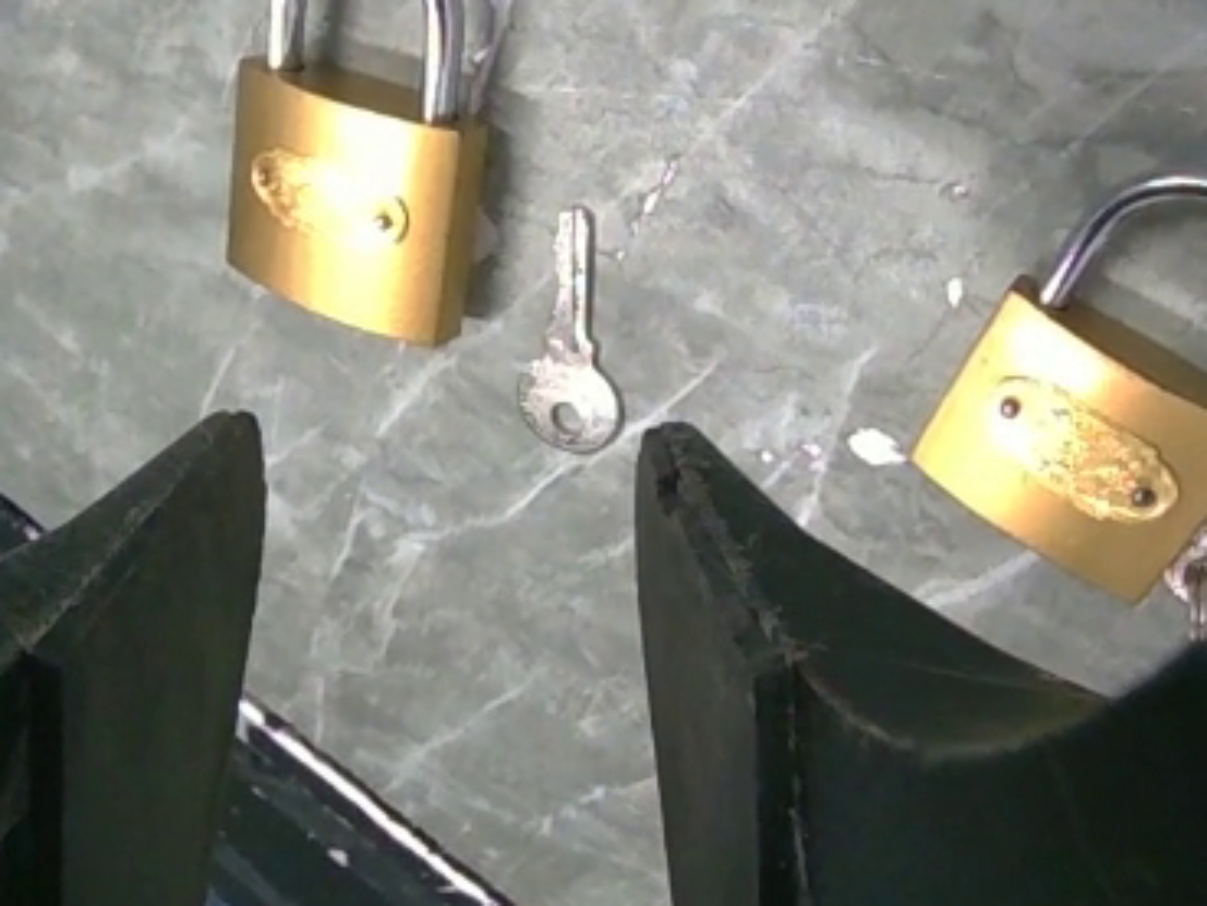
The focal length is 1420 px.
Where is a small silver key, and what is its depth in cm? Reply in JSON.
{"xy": [570, 403], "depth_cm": 24.7}
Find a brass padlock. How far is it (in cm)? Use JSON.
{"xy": [1090, 446], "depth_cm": 18.9}
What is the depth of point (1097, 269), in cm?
19.4
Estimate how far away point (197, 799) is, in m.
0.12
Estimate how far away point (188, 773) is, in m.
0.11
